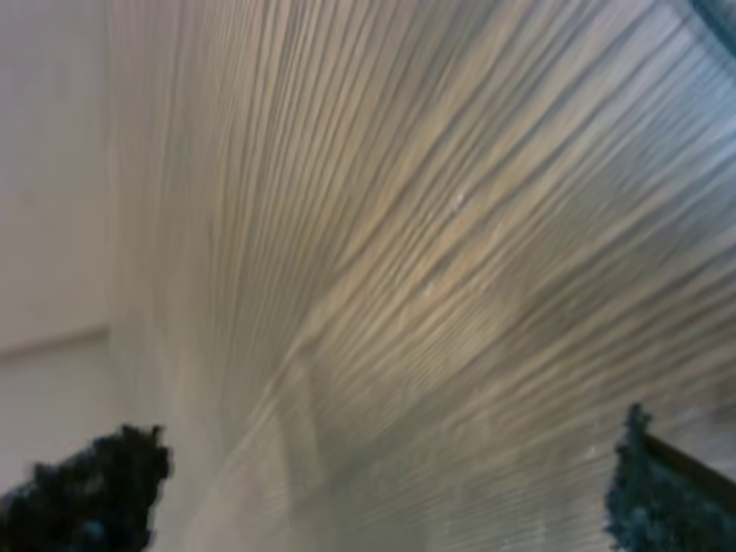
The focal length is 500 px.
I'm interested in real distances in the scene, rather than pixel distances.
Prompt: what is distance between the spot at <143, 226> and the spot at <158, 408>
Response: Approximately 26.2 centimeters.

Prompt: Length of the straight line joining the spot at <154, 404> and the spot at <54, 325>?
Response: ~27.5 centimeters

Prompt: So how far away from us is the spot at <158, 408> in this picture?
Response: That's 64.7 centimeters.

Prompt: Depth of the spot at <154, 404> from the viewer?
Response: About 67.0 centimeters from the camera.

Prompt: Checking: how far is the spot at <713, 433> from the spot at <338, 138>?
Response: I'd say 16.7 centimeters.

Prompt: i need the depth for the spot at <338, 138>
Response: 21.2 centimeters.

